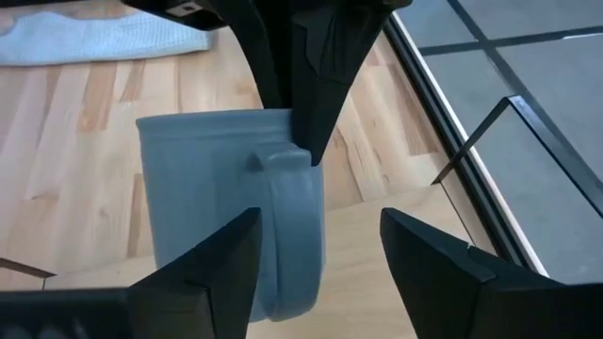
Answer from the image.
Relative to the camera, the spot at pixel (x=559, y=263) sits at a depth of 1170 millimetres.
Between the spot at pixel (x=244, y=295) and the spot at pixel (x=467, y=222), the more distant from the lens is the spot at pixel (x=467, y=222).
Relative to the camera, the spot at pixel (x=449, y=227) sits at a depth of 310 millimetres.
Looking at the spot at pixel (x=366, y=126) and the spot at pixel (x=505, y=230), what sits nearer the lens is the spot at pixel (x=505, y=230).
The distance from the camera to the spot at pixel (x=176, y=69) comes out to 487 millimetres.
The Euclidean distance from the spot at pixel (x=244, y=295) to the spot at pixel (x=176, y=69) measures 485 millimetres.
